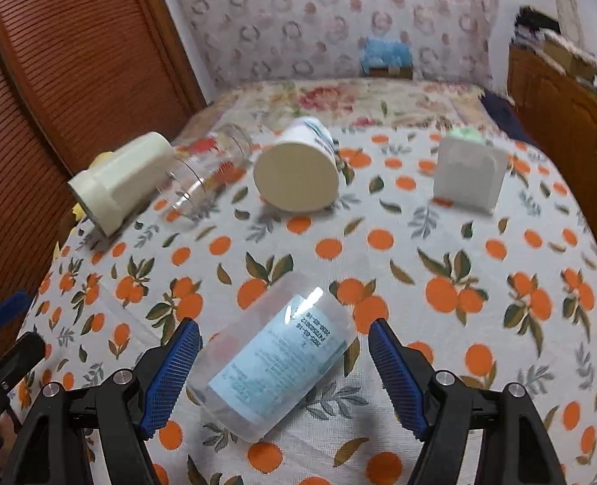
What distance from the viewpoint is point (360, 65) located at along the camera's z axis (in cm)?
167.1

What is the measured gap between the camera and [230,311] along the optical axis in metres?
0.193

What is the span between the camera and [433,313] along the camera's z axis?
0.162 metres

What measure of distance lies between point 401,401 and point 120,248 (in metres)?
0.315

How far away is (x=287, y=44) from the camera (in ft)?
5.386

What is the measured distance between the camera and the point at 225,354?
11.4 centimetres

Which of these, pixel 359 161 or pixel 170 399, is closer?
pixel 170 399

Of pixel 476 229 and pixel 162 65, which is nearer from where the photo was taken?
pixel 476 229

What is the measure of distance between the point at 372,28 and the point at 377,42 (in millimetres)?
112

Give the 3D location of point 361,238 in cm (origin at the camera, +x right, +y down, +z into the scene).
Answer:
(5.0, -0.4, 21.3)

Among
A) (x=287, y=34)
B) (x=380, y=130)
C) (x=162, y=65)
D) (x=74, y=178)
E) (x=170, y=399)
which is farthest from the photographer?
(x=287, y=34)

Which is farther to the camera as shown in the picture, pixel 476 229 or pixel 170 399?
pixel 476 229

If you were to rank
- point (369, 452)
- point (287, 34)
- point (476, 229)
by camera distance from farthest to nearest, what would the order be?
1. point (287, 34)
2. point (476, 229)
3. point (369, 452)

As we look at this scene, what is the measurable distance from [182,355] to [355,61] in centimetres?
214.3

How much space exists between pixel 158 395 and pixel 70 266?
343 millimetres

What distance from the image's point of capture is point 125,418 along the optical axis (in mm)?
50

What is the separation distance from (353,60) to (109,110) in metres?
1.664

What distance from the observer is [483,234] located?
0.191 meters

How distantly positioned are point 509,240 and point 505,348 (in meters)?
0.097

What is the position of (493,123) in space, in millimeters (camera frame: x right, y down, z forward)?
(771, -470, 789)

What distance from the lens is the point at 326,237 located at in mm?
221

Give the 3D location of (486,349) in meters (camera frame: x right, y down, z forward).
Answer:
(0.124, 0.067, 0.136)

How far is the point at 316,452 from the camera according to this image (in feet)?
0.397
